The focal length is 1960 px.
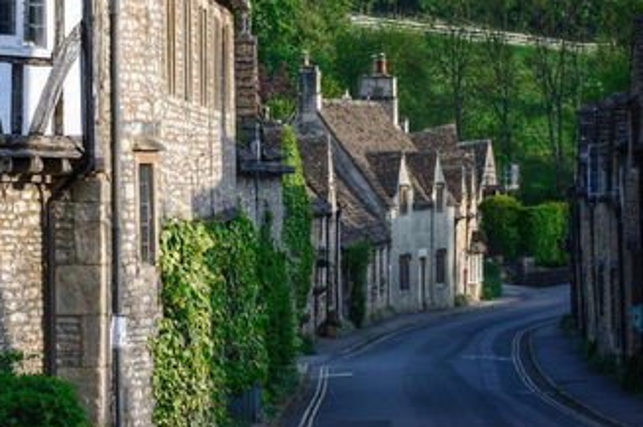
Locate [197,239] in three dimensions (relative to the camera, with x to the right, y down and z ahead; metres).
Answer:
(-1.75, 0.36, 27.59)

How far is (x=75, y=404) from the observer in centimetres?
2235

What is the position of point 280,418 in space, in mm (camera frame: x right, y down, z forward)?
(-759, 3754, 35936)

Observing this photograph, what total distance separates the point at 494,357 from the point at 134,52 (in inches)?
1265

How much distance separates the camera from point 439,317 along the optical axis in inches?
3059

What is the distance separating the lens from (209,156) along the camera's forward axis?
32.8m

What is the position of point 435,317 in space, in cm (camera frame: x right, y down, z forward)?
(452, 413, 7787)

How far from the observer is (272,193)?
140ft

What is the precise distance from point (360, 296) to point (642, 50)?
1150 inches

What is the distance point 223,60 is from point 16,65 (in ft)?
45.7

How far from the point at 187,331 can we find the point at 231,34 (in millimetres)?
10927

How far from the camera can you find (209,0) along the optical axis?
110 ft

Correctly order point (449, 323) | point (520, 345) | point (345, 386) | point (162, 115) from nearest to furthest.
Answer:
point (162, 115) < point (345, 386) < point (520, 345) < point (449, 323)

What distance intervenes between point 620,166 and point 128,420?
25372mm

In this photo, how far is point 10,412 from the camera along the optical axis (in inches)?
857

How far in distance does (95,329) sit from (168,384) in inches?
101

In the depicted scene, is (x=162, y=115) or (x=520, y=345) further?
(x=520, y=345)

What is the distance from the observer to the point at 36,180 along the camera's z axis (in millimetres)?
22778

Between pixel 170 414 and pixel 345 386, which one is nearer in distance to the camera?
pixel 170 414

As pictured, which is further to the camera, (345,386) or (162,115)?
(345,386)

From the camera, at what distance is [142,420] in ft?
80.7

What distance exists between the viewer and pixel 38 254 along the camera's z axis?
23.2m

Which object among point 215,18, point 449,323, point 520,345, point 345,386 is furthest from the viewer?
point 449,323
